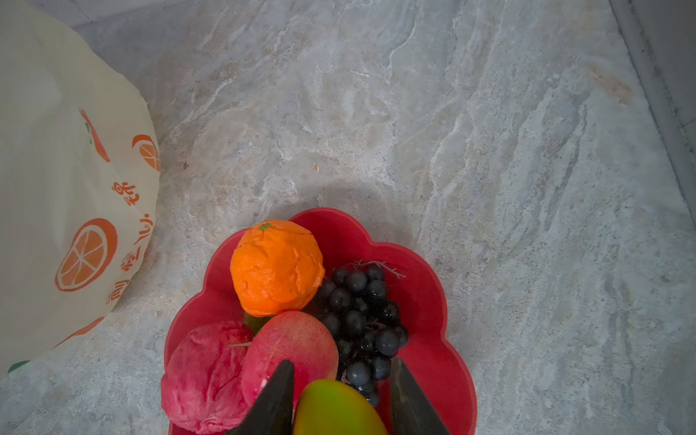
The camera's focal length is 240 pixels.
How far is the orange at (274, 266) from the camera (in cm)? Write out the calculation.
Real span ≈ 6.7 cm
Edge pixels: (231, 275), (322, 257)
Apparent span = sqrt((322 - 231)^2 + (275 - 257)^2) = 93 px
Depth = focal length * real span / apparent span = 240 * 6.7 / 93 = 17.3 cm
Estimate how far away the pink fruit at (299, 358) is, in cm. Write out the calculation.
Real span ≈ 5.8 cm
Edge pixels: (245, 358), (338, 358)
Apparent span = 338 - 245 = 93 px
Depth = focal length * real span / apparent span = 240 * 5.8 / 93 = 15.0 cm
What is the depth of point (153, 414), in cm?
26.0
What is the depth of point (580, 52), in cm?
26.5
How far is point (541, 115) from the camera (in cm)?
25.7
